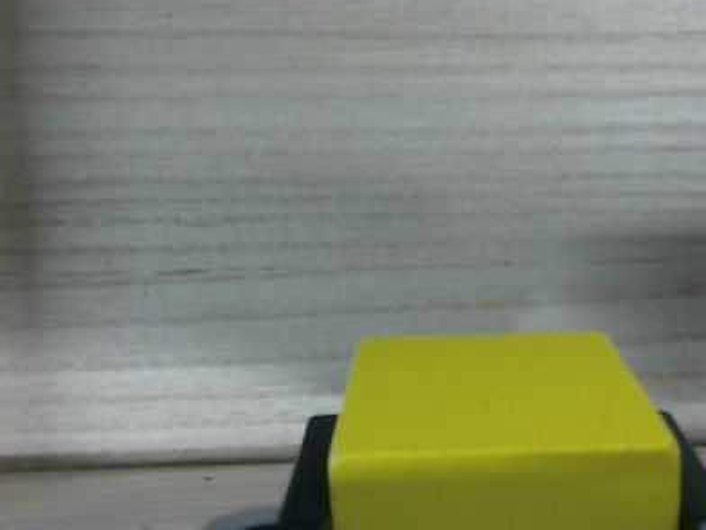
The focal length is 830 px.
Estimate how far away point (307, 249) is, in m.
0.171
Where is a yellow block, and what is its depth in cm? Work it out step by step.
Position in the image: (499, 460)
Edges: (330, 459), (678, 459)
Apparent size = 678 - 330 = 348 px
Physical size ≈ 4.8 cm
Depth = focal length · physical size / apparent size = 830 · 4.8 / 348 = 11.4 cm
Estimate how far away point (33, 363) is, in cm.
17.2
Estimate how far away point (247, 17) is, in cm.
16.1
